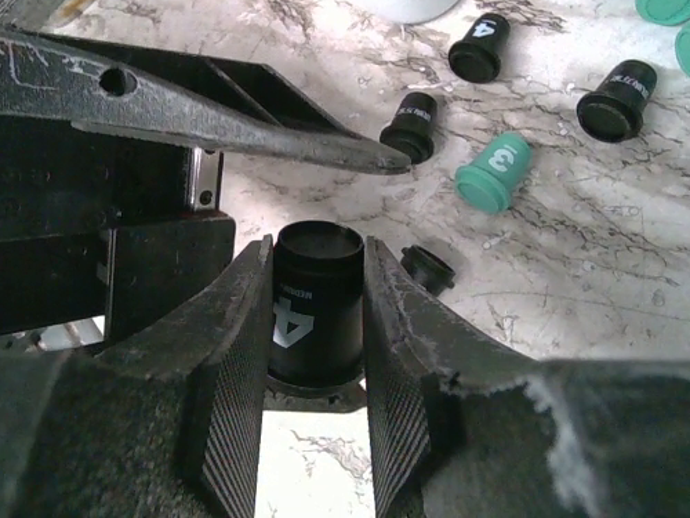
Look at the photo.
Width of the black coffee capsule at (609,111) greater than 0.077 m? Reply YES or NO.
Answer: NO
